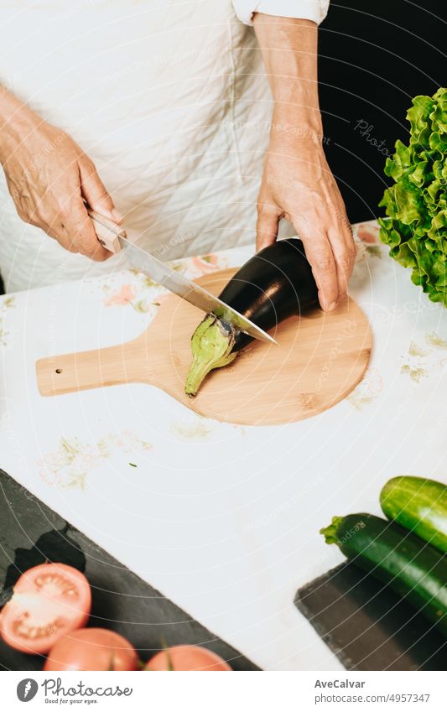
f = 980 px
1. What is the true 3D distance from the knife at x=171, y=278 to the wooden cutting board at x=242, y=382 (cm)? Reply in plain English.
Roughly 12.5 cm in a straight line.
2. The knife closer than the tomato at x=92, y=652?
no
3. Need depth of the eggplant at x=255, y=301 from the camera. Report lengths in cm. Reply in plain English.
Estimated at 97.3 cm.
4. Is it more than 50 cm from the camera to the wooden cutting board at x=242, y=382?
yes
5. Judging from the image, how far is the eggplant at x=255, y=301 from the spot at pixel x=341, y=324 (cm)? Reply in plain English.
Just about 10.0 cm.
